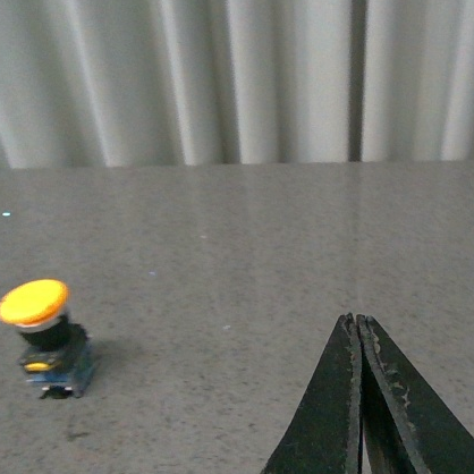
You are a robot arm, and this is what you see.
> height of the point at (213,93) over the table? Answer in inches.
Approx. 3.7 inches
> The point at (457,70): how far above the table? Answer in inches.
Approx. 5.0 inches
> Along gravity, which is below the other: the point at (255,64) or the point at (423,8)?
The point at (255,64)
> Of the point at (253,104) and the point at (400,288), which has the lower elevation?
The point at (400,288)
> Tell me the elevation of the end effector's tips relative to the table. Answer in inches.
Approx. 7.1 inches
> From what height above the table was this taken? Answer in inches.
Approx. 9.9 inches
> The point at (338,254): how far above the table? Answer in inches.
Approx. 0.0 inches
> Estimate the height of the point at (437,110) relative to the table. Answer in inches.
Approx. 2.7 inches
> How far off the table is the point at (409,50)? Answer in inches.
Approx. 5.9 inches
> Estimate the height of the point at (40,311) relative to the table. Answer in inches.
Approx. 3.0 inches
